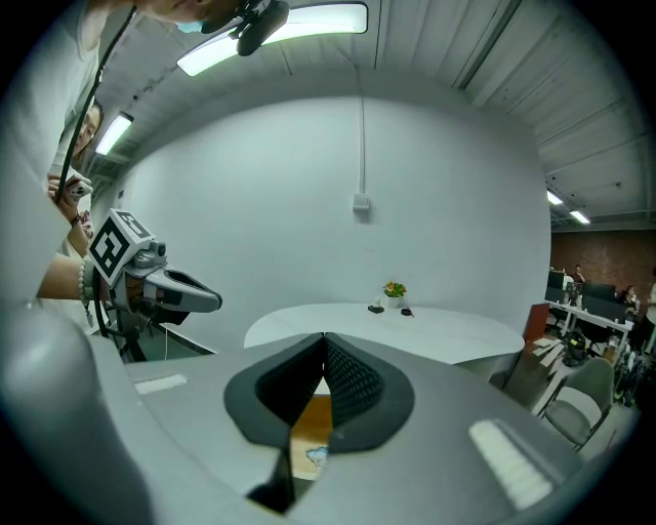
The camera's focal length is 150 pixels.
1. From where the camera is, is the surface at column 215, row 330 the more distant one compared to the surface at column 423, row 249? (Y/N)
Y
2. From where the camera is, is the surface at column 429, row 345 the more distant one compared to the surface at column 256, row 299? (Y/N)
N
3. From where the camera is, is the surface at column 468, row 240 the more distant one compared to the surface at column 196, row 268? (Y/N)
N
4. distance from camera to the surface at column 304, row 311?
728mm
